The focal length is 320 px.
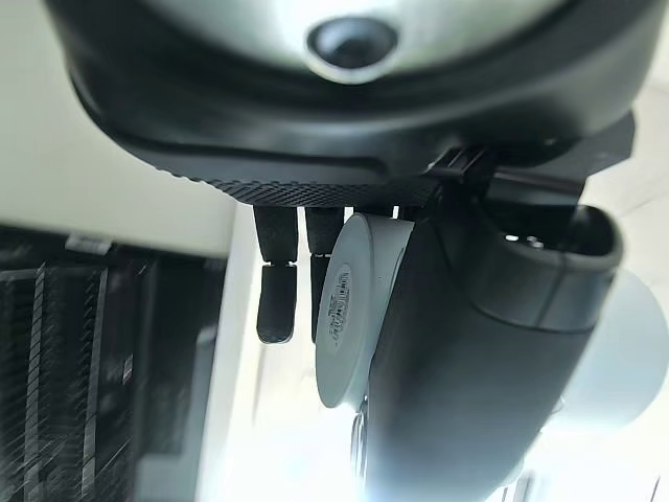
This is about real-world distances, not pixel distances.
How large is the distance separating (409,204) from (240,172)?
5.7 centimetres

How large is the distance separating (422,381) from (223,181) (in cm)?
6.1

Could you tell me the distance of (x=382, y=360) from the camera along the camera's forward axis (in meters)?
0.072

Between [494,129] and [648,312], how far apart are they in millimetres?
92

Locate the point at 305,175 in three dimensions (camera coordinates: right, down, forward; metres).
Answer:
(-0.009, -0.018, 0.064)

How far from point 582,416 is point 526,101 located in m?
0.096

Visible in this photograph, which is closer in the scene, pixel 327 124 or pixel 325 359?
pixel 327 124

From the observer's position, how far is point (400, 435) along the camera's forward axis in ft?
0.223

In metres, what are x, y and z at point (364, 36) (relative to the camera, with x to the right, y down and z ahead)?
(0.002, -0.031, 0.043)

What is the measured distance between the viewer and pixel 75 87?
2.05 inches

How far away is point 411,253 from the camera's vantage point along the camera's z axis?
0.064 m

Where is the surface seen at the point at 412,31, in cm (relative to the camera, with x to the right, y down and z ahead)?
(0.8, -3.1, 4.2)

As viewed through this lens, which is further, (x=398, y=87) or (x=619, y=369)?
(x=619, y=369)

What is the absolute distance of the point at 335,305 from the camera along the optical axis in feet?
0.368

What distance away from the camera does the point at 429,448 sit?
6.6cm

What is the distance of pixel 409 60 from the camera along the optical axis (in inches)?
1.77

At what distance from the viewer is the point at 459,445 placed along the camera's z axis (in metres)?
0.064

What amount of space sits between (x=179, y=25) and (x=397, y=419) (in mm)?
77

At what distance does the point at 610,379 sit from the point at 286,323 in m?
0.123

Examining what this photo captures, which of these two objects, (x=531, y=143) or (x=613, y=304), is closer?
(x=531, y=143)

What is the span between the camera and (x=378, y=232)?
0.301 ft
